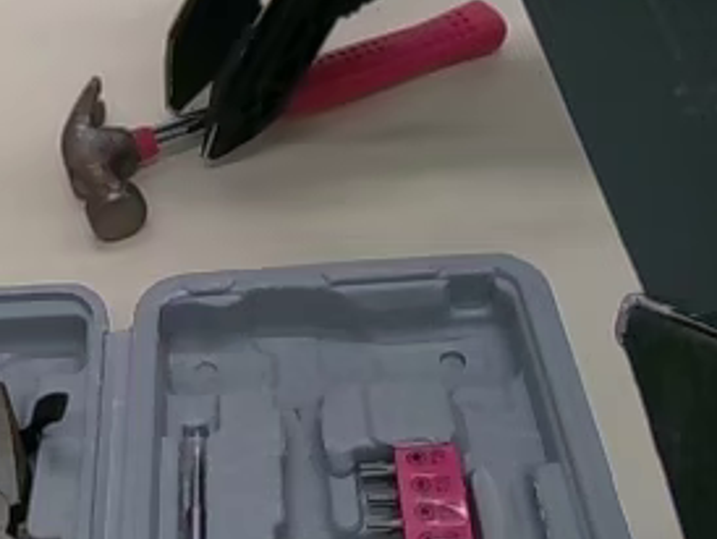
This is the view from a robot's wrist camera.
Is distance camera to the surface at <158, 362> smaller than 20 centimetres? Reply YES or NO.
NO.
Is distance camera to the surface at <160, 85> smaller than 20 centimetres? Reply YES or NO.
NO.
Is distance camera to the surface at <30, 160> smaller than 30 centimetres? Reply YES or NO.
NO.
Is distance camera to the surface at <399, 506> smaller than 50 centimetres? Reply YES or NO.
YES.
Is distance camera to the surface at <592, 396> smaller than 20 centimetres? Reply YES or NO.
NO.
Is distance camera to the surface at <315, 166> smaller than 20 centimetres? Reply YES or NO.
NO.
